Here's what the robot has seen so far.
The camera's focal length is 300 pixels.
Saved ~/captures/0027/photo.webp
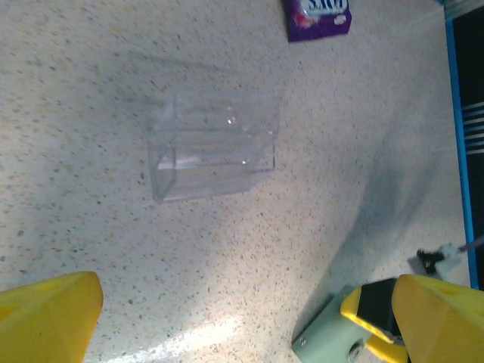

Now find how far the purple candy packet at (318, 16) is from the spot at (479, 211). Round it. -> around 63cm
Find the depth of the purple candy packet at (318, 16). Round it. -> around 38cm
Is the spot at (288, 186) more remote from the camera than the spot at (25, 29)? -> yes
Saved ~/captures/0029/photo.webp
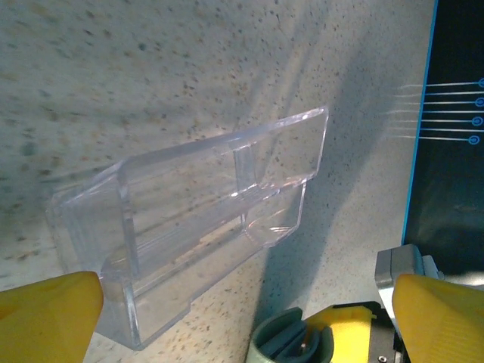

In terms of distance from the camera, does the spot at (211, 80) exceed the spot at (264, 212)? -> no
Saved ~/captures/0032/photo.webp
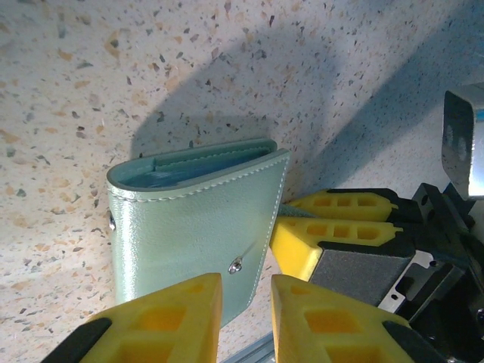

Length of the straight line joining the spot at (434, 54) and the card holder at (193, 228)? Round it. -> around 22cm
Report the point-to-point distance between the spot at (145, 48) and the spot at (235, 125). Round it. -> around 5cm
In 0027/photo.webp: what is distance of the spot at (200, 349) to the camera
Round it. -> around 27cm
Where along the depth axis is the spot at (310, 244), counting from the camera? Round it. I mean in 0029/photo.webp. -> around 29cm
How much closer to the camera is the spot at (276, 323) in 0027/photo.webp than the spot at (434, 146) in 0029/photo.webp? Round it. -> 30cm
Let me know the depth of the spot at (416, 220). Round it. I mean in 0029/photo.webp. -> around 66cm
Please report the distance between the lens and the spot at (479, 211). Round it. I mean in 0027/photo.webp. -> around 69cm
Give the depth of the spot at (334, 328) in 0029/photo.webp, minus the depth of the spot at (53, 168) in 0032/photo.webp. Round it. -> 15cm
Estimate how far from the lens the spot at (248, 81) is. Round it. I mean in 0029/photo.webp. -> around 18cm
